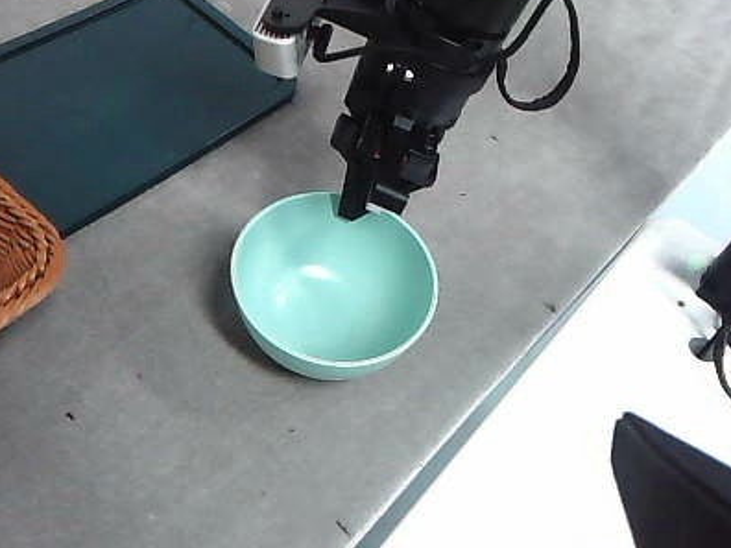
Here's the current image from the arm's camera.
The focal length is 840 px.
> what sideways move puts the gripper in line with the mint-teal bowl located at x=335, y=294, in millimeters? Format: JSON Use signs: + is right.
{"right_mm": 18}
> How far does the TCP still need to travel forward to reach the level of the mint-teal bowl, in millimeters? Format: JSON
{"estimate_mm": 383}
